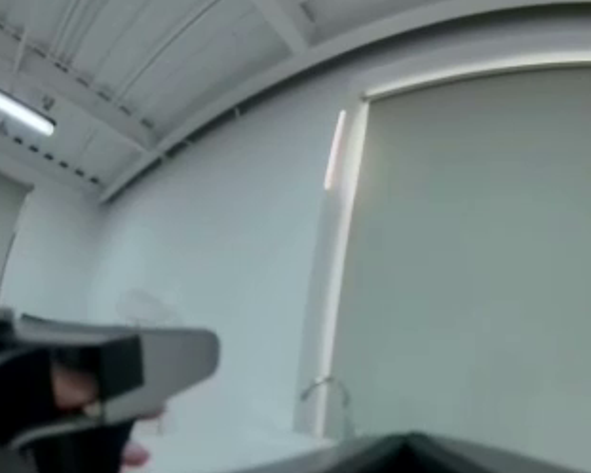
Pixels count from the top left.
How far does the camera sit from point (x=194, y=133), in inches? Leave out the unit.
107.1
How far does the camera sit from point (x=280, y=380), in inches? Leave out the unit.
40.0
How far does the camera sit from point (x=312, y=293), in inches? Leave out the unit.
43.6
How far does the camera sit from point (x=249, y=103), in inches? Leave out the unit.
88.0
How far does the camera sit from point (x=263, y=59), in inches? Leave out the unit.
77.2
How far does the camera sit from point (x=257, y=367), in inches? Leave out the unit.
44.0
